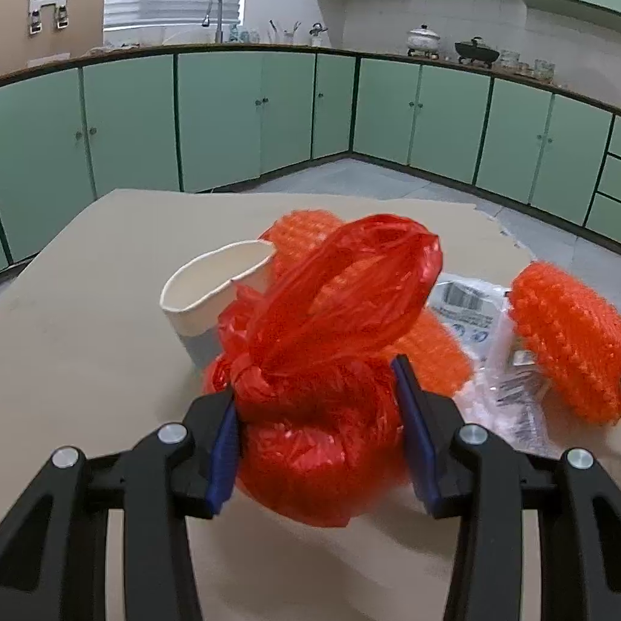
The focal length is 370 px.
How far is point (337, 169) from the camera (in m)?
2.40
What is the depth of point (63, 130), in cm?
109.3
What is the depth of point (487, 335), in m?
0.24
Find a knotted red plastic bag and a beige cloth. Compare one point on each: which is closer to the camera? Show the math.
Knotted red plastic bag: pixel (303, 360), depth ≈ 10.0 cm
Beige cloth: pixel (74, 357), depth ≈ 22.6 cm
Compare the depths: 10.0 < 22.6
Answer: knotted red plastic bag
